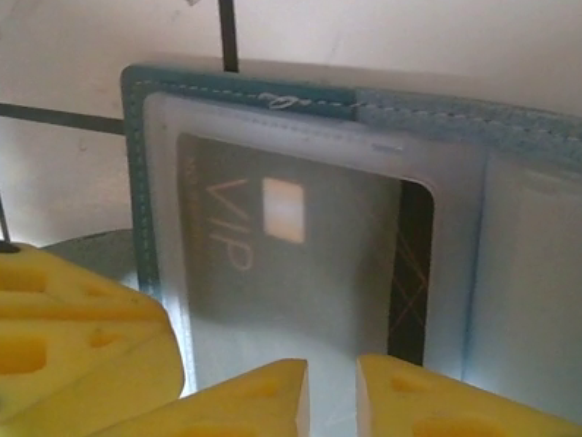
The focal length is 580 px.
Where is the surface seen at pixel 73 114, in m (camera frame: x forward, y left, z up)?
(0.147, 0.055, 0.026)

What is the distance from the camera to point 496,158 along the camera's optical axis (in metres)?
0.084

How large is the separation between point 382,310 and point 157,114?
0.061 meters

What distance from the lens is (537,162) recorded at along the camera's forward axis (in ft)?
0.265

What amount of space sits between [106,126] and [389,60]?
0.078m

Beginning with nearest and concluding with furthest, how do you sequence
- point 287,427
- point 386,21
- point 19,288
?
1. point 287,427
2. point 386,21
3. point 19,288

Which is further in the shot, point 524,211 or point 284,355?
point 284,355

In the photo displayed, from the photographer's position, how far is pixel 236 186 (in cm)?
11.1

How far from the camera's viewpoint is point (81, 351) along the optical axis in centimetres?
9.6

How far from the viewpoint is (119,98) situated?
13.5 cm

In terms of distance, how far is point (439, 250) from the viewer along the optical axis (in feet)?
0.307

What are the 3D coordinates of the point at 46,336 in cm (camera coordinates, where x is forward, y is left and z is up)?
(9.8, 4.0, -1.9)

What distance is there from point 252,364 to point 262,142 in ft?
0.163

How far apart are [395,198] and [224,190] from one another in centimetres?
3.6

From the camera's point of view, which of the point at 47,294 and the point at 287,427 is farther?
the point at 47,294

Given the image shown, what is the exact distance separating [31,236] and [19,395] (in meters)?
0.107

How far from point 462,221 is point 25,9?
4.73 inches

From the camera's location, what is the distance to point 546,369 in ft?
0.297

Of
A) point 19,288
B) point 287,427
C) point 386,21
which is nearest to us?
point 287,427

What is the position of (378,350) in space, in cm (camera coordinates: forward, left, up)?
(10.8, -1.6, -2.4)

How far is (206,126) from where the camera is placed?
0.113 meters

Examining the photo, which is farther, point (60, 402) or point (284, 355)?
point (284, 355)

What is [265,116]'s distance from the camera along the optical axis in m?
0.104
